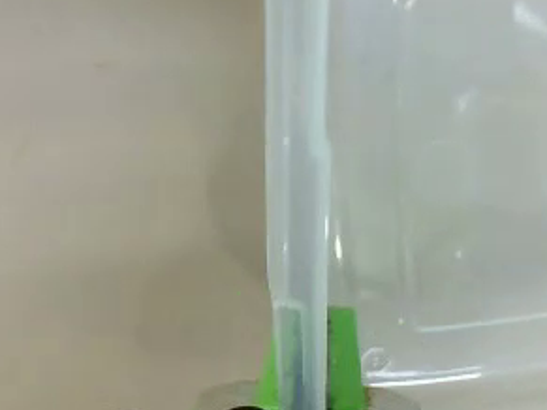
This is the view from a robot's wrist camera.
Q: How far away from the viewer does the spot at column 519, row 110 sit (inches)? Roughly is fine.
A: 7 in.
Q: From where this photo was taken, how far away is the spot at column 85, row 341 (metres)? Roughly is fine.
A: 0.21 m.
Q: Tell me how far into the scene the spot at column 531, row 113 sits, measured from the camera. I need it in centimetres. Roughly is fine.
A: 19 cm.
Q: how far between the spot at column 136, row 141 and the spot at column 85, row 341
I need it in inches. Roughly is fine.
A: 3 in.
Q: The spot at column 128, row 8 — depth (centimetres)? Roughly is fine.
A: 18 cm.
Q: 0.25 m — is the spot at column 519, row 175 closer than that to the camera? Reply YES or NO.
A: YES.
